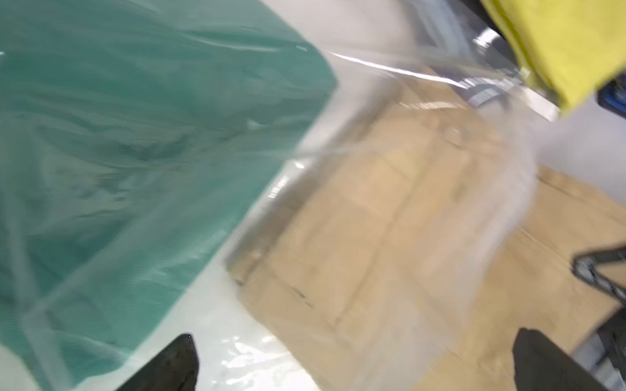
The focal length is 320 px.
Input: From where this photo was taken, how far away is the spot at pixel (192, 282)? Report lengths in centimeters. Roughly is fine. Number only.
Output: 26
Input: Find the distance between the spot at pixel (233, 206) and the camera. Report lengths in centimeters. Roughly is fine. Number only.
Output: 27
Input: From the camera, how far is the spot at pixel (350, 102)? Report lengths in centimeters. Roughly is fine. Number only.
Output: 30
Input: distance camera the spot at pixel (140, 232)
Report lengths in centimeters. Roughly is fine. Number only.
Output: 26
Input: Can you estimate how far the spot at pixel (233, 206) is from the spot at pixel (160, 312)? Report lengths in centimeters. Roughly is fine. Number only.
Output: 8
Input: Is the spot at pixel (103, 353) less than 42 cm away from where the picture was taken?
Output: Yes.
